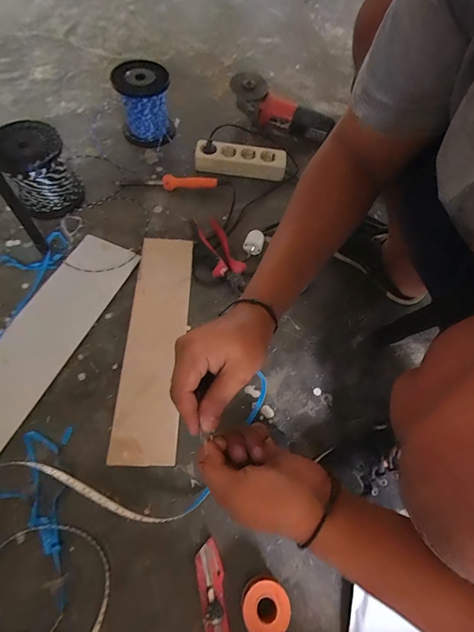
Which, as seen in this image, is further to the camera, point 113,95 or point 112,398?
point 113,95

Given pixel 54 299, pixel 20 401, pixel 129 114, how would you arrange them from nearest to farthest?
1. pixel 20 401
2. pixel 54 299
3. pixel 129 114

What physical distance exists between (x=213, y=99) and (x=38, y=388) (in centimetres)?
85.5

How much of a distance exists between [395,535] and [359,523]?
2.5 cm

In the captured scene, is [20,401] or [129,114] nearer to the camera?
[20,401]

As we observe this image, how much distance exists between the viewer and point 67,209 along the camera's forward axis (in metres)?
0.667

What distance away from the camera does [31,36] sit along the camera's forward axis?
0.999 meters

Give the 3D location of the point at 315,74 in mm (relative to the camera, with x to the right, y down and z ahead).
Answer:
(237, -730, 997)

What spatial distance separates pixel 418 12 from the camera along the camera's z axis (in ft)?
0.772

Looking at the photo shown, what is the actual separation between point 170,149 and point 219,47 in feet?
1.628

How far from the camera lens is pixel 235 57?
99.8cm

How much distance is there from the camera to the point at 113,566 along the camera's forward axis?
42.1 cm

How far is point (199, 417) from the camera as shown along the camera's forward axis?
280 millimetres

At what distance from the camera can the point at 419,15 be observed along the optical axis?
9.27 inches

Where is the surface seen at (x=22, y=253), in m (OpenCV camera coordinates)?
(-0.405, -0.117, 0.622)

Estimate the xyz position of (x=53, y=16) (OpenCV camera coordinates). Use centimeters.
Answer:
(-57.6, -94.3, 103.9)

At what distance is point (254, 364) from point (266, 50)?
117.4 cm

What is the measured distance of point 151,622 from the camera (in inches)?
15.80

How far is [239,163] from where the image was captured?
0.746 m

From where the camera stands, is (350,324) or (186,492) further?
(350,324)

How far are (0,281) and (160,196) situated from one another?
0.347 meters

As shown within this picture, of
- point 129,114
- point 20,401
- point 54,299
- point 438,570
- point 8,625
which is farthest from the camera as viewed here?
point 129,114

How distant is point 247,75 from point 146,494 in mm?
897
